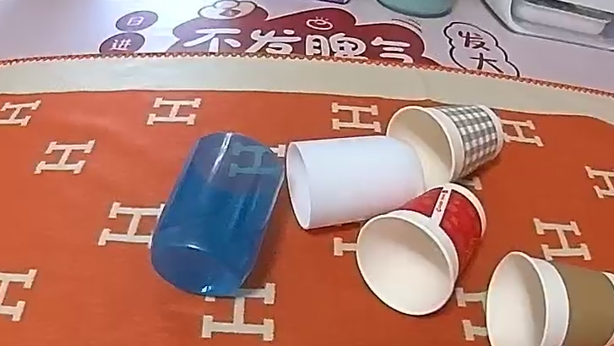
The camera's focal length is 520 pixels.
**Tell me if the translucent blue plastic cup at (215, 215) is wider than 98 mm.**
Nope

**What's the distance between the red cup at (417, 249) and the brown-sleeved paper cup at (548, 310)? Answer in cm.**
9 cm

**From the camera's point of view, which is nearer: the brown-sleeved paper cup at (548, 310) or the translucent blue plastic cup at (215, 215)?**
The brown-sleeved paper cup

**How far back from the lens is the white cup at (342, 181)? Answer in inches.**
14 in

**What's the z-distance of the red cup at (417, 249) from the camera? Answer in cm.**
33 cm

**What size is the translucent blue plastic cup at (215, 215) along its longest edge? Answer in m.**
0.12 m

